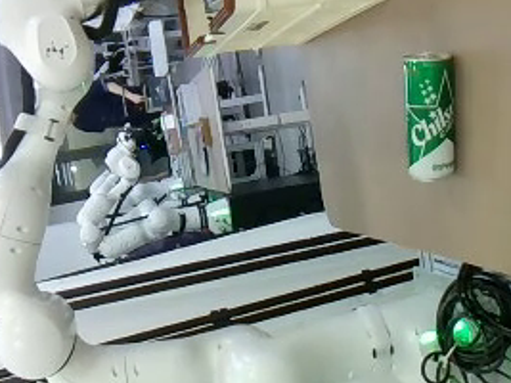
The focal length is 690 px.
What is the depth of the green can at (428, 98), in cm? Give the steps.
Real size: about 13.6 cm
Opposite edges: (427, 54), (431, 180)
Apparent size = sqrt((431 - 427)^2 + (180 - 54)^2) = 126 px
Distance = focal length * real size / apparent size = 690 * 13.6 / 126 = 74.5 cm
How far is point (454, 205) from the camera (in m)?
0.777
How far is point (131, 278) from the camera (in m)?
1.658
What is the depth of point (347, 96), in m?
1.016
